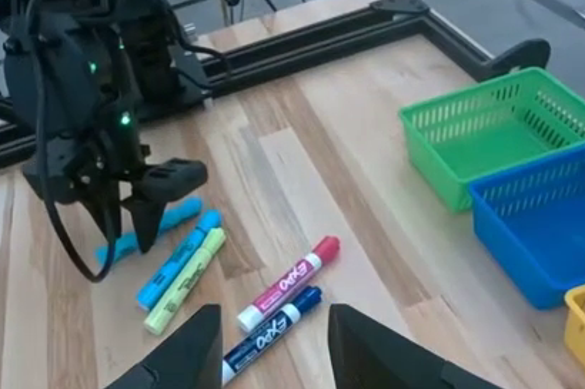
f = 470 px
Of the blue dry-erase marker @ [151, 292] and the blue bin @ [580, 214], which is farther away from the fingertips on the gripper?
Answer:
the blue bin
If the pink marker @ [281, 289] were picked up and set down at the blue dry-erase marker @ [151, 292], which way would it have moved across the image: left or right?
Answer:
left
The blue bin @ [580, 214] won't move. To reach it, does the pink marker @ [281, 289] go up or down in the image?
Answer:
up
